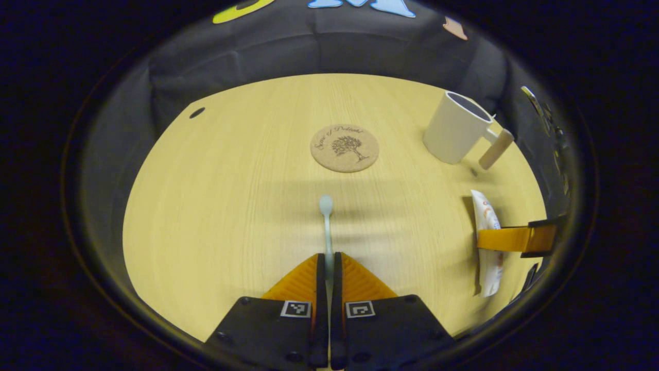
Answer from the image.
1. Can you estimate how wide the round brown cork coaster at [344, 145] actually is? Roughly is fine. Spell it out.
ten centimetres
